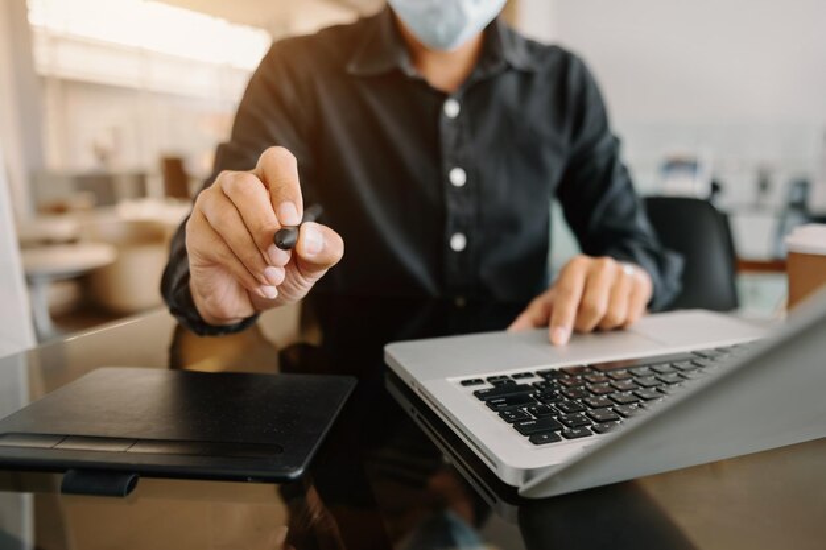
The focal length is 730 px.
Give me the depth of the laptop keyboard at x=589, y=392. ~59.1 cm
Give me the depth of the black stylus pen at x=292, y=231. ~59.1 cm
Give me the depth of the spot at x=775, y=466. ~52.2 cm
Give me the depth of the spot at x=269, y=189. ~63.4 cm
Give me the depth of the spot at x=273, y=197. ~62.8 cm
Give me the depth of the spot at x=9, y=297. ~87.2 cm
